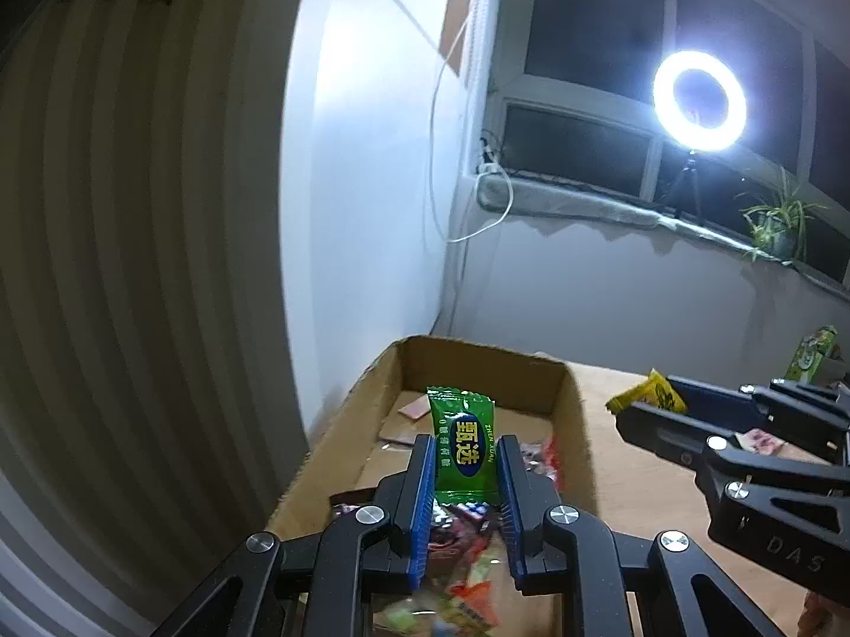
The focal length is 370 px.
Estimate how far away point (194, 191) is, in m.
0.15
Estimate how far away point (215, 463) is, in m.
0.27
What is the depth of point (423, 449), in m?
0.11
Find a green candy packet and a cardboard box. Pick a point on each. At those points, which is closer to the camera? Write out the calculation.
Green candy packet: pixel (461, 416), depth ≈ 12.4 cm
Cardboard box: pixel (363, 445), depth ≈ 26.8 cm
Comparison: 12.4 < 26.8
Closer to the camera: green candy packet
